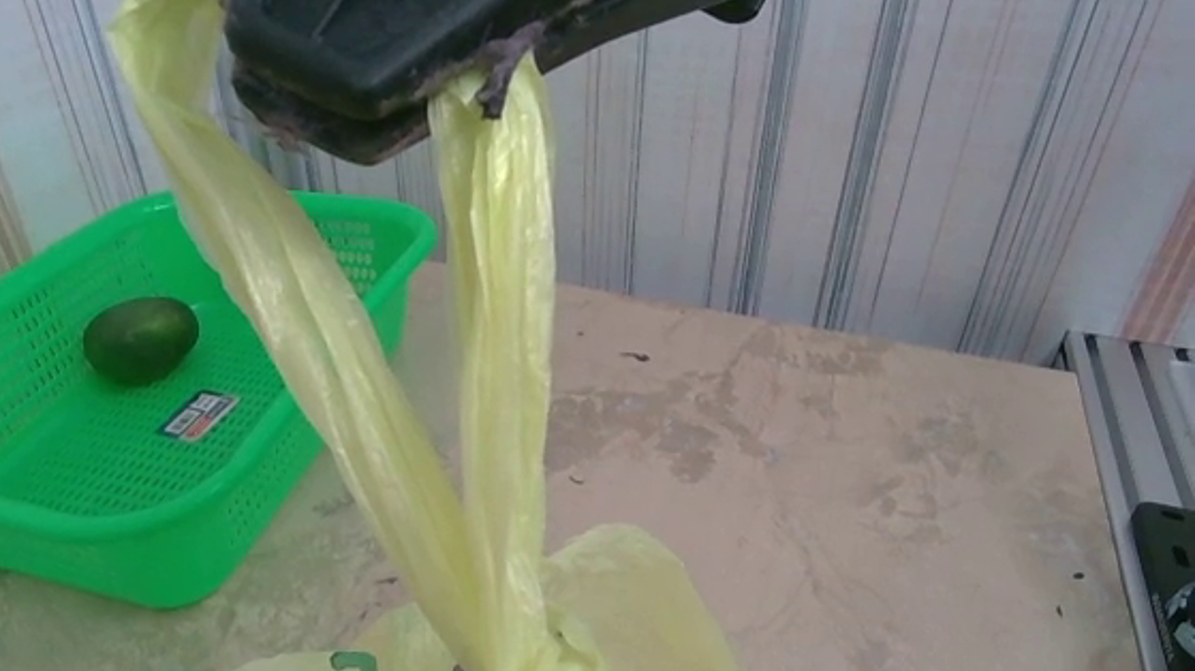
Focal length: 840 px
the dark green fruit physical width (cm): 8.0
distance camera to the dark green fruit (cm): 58.8
